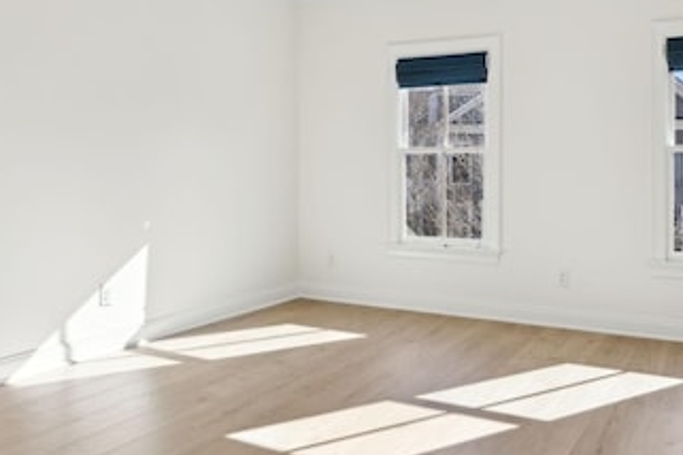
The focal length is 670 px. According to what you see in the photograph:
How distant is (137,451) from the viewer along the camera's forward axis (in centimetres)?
303

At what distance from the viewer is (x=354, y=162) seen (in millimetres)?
5762

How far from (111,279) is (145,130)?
39.6 inches

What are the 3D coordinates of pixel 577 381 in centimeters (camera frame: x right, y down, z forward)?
(133, 85, 370)

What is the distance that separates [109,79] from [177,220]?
111 centimetres

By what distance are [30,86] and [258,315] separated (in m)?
2.43

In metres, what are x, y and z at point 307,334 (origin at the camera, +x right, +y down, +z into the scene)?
(-0.22, 0.74, 4.86)

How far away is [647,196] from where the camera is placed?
14.6ft

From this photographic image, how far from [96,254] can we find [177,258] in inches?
27.0

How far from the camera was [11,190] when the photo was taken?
3904mm

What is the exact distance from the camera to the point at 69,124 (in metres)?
4.16

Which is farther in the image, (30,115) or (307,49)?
(307,49)

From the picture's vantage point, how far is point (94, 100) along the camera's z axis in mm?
4291

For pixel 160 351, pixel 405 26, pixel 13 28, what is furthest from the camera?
pixel 405 26

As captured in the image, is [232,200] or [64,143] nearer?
[64,143]

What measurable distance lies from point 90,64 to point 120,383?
192 centimetres

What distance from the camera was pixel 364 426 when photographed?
3213 mm

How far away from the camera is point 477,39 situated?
16.5 feet

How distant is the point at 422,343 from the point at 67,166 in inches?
98.3

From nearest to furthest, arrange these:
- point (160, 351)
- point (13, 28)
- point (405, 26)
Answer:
point (13, 28)
point (160, 351)
point (405, 26)

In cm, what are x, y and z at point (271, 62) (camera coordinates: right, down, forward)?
(-58, -142, 568)

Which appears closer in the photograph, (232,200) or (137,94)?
(137,94)

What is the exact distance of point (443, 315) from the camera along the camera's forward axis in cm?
532
